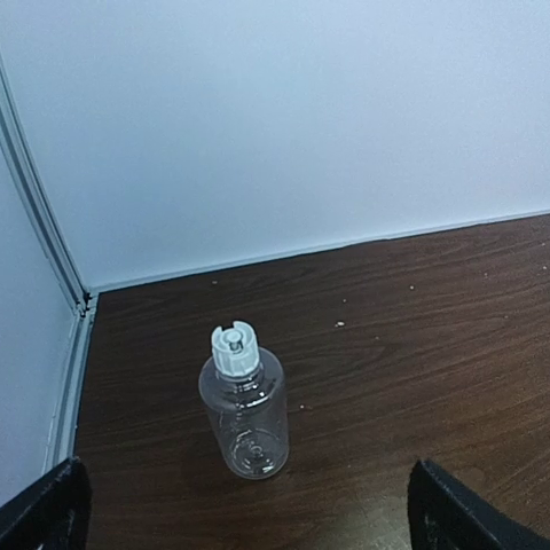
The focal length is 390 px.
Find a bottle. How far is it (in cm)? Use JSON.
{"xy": [241, 378], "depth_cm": 26.7}
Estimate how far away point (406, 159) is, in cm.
59.5
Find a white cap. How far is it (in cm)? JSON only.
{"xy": [236, 354], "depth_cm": 25.8}
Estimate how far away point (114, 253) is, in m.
0.626
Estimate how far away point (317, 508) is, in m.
0.325
